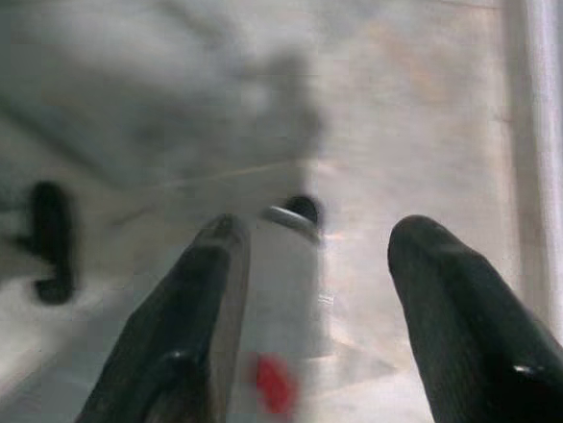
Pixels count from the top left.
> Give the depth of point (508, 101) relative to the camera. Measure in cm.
61.0 centimetres or so.
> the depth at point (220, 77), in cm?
Its depth is about 61.9 centimetres.
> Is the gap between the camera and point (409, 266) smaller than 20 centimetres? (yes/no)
yes
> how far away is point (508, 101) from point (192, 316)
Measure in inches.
Roughly 27.2 inches in a straight line.
